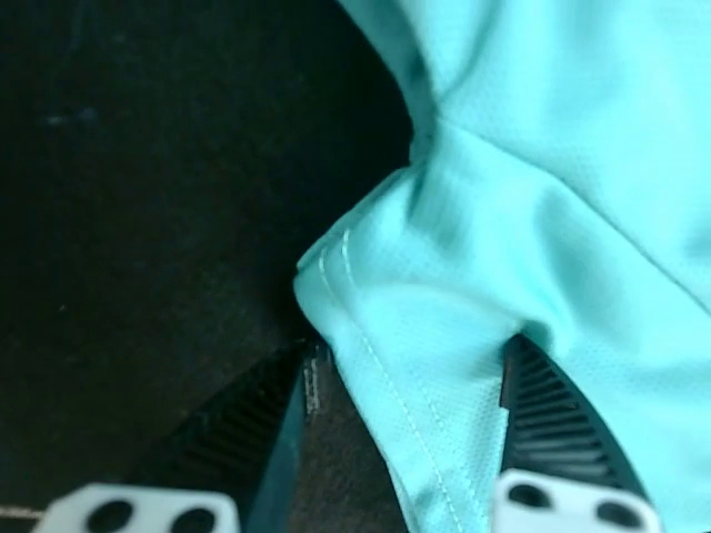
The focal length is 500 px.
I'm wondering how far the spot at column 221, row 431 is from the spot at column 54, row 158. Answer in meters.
0.070
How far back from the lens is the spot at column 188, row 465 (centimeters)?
8.4
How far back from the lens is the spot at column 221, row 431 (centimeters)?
9.2
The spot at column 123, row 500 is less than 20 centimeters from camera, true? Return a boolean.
true
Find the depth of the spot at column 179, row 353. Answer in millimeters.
132
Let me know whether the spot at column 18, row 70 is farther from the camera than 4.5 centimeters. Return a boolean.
true
